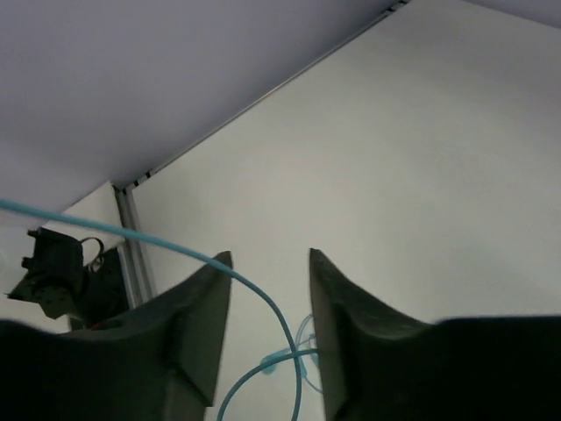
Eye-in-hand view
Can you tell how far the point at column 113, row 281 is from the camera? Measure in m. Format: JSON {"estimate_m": 0.53}
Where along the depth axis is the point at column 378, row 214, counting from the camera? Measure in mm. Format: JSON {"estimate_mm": 433}
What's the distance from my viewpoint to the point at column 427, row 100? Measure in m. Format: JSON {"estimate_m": 0.51}
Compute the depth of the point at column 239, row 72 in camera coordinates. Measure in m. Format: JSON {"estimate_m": 0.68}
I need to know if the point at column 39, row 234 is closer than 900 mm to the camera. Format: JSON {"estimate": true}
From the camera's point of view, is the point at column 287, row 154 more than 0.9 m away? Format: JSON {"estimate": false}
